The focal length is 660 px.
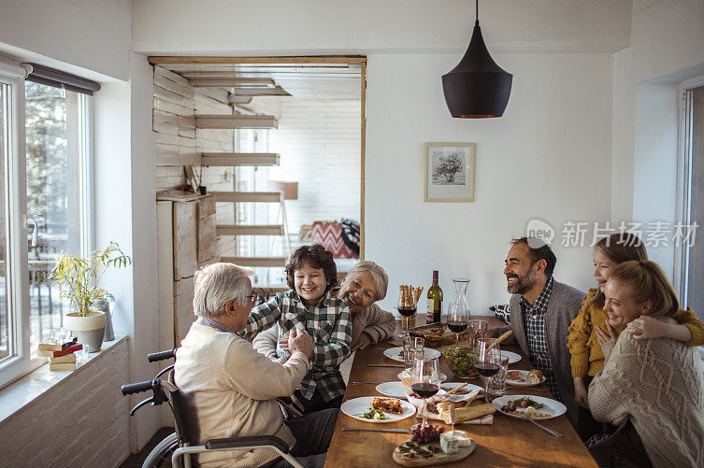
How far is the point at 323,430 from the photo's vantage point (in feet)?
9.23

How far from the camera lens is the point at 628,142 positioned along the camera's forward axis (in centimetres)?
401

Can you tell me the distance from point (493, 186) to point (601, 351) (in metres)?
1.68

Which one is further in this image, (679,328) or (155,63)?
(155,63)

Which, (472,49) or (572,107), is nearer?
(472,49)

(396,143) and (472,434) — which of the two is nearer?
(472,434)

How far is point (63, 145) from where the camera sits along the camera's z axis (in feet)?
12.7

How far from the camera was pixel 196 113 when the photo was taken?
547 centimetres

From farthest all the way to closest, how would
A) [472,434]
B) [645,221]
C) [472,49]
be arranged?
[645,221]
[472,49]
[472,434]

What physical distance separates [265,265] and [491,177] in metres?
2.13

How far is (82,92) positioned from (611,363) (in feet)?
10.8

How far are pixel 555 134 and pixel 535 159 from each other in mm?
205

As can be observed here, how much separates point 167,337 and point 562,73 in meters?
3.16

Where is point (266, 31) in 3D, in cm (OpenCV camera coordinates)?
(-53, -126, 412)

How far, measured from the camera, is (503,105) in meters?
3.35

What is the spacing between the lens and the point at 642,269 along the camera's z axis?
246cm

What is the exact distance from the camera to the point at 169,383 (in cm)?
232

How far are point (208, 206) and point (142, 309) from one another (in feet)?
4.02

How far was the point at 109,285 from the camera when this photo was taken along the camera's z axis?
13.7 feet

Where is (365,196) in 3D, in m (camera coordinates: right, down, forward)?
(0.09, -0.24, 4.31)

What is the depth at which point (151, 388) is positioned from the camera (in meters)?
2.32

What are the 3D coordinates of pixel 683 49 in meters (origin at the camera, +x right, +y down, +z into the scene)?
(1.73, -0.96, 3.42)

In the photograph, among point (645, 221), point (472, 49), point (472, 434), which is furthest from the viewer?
point (645, 221)
